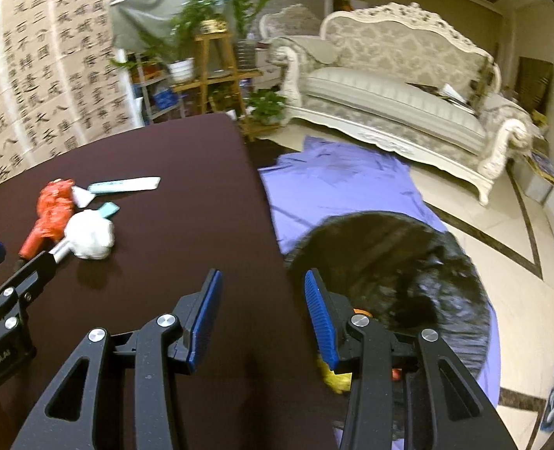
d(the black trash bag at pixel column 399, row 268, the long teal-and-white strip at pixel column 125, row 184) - 387 millimetres.
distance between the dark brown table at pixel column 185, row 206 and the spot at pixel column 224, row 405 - 170 millimetres.
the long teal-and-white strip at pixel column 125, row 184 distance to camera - 228 millimetres.
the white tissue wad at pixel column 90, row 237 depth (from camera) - 156 millimetres.
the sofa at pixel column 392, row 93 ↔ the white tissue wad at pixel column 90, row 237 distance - 1530 millimetres.
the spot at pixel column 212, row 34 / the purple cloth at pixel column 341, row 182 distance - 1101 millimetres.
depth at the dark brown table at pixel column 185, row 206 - 212 millimetres.
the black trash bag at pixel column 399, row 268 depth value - 328 millimetres.
